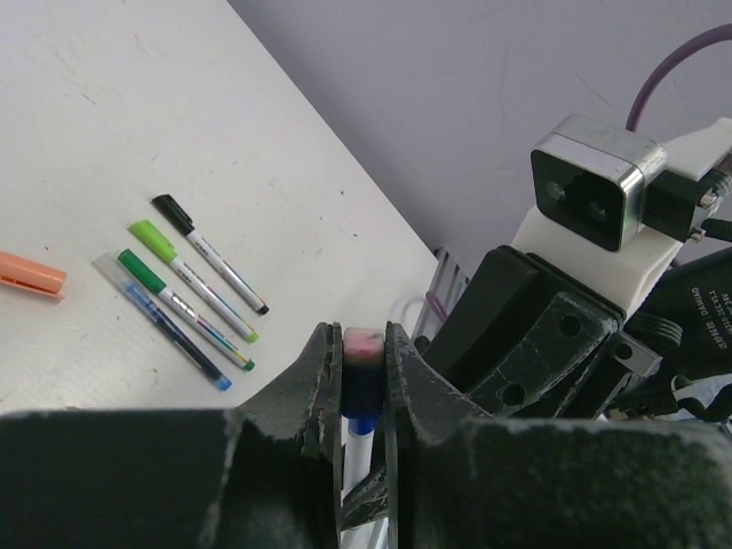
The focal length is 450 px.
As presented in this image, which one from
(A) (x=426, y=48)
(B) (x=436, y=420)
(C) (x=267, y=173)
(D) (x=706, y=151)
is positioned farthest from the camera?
(A) (x=426, y=48)

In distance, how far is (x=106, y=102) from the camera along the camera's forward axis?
0.397m

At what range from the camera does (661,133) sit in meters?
0.534

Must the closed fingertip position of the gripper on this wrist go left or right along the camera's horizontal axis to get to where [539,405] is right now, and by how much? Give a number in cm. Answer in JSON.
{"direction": "right", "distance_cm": 6.6}

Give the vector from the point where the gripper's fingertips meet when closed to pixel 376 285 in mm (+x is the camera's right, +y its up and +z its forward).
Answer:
(13, 10, 426)

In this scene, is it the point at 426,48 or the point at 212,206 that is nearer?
the point at 212,206

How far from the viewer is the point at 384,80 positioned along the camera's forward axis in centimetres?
62.2

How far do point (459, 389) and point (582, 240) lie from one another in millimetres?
79

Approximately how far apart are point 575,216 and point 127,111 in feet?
1.321

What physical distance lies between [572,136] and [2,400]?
0.334m

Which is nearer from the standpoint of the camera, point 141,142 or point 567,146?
point 567,146

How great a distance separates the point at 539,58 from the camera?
542mm

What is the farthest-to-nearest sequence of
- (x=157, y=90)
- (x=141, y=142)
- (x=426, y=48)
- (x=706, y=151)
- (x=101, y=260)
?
1. (x=426, y=48)
2. (x=157, y=90)
3. (x=141, y=142)
4. (x=101, y=260)
5. (x=706, y=151)

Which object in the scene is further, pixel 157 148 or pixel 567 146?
pixel 157 148

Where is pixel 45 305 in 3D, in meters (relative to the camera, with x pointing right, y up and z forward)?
(-0.217, -0.018, 0.300)

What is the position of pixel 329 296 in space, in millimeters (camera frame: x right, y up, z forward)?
(-41, -20, 505)

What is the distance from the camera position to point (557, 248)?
0.624 feet

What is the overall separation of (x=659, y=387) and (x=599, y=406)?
0.369 feet

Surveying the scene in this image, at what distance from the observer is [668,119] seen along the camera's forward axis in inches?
20.59

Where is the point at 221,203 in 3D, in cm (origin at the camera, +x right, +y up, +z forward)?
(-14.4, 7.6, 44.5)

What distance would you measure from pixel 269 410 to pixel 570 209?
0.149 metres

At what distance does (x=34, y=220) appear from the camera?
0.317m

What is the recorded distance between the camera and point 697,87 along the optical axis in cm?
49.6

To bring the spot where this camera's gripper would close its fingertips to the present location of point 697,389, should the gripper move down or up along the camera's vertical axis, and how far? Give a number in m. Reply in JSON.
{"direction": "down", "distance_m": 0.046}

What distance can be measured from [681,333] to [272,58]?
58.6 centimetres

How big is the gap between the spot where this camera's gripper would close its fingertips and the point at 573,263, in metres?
0.097

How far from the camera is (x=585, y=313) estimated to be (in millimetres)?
160
